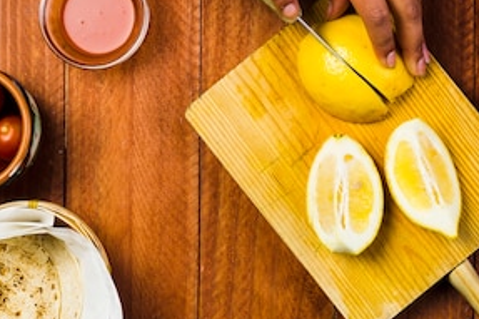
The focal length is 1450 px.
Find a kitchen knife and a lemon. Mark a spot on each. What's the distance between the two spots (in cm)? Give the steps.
Kitchen knife: at (299, 19), depth ≈ 102.1 cm
Lemon: at (344, 196), depth ≈ 103.6 cm
Gap across the image ≈ 12.9 cm
Depth gap = 103.6 - 102.1 = 1.5 cm
Straight-line distance = √(gap across the image² + depth gap²) = √(12.9² + 1.5²) = 13.0 cm
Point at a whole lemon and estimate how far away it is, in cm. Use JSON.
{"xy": [341, 77], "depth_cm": 101.3}
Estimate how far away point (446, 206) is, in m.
1.030
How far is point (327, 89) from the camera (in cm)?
102.3
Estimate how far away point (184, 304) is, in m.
1.082
